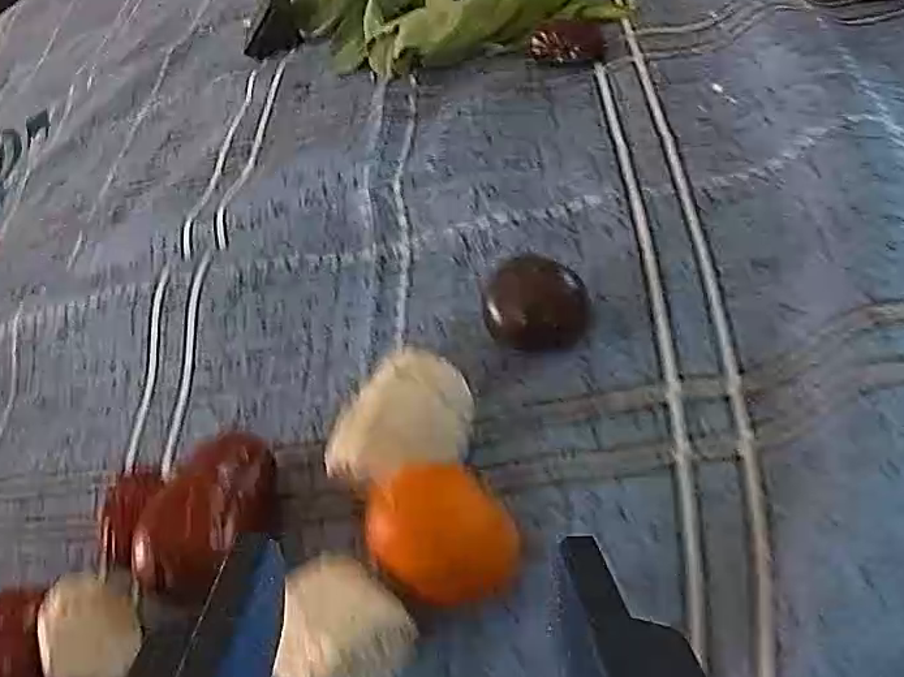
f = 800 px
Measured against the dark round fruit at (533,298), the white chunk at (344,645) falls to the left in the image.
In this shot, the vertical image direction of the orange at (438,533) with respect to the dark round fruit at (533,298) is down.
Considering only the image's vertical axis, the way the white chunk lies from the orange at (438,533) is down.
